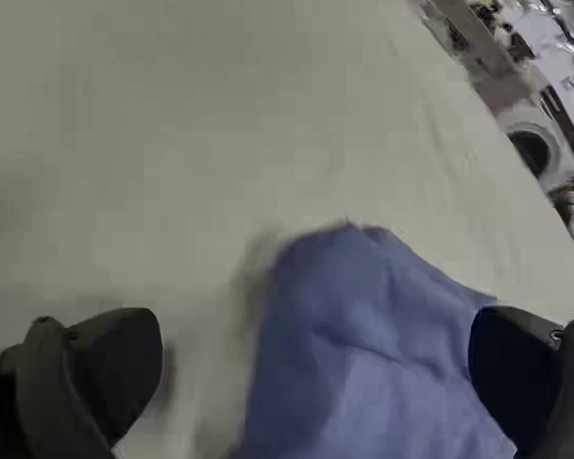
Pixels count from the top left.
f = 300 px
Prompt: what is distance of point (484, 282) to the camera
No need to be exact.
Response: About 12 inches.

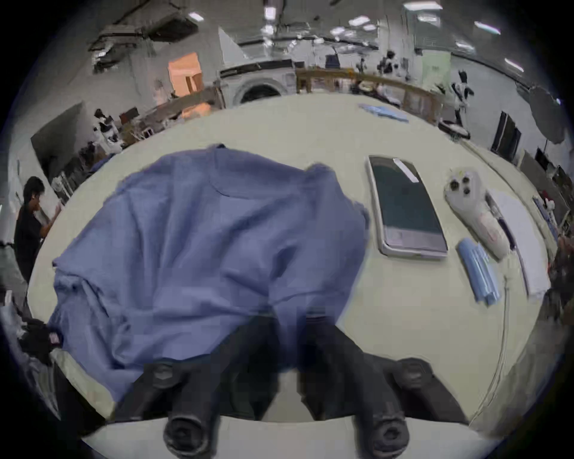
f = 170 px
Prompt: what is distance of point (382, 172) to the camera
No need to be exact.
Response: About 7 inches.

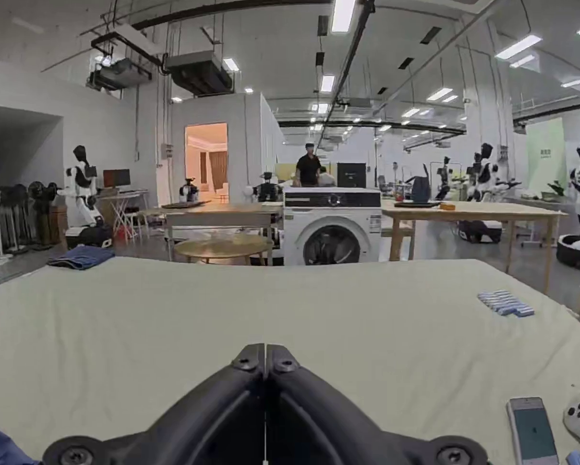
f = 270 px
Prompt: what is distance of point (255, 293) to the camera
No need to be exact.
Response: About 34 inches.

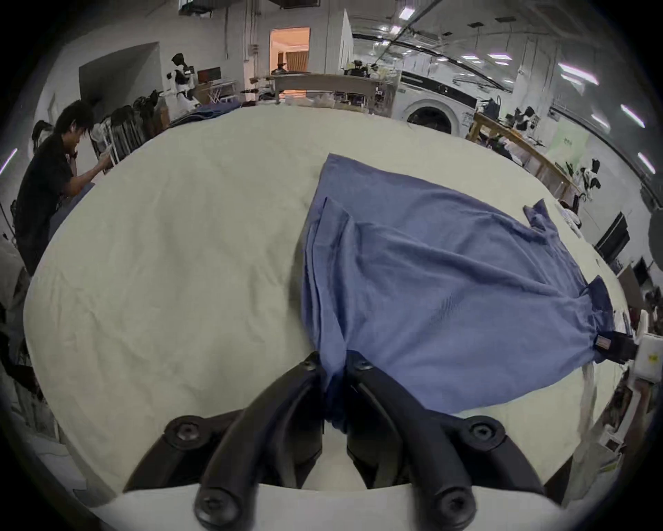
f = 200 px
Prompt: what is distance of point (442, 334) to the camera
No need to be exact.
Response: About 6 inches.

